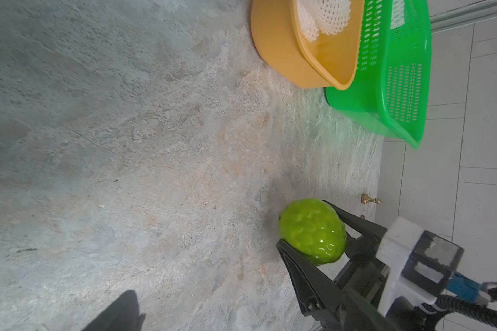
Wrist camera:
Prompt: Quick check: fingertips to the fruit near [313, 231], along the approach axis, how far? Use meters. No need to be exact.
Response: 0.13 meters

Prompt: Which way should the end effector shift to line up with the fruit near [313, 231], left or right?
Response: right

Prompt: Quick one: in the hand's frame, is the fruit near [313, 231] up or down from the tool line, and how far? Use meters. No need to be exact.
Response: down 0.08 meters

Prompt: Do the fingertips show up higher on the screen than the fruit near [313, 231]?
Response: no

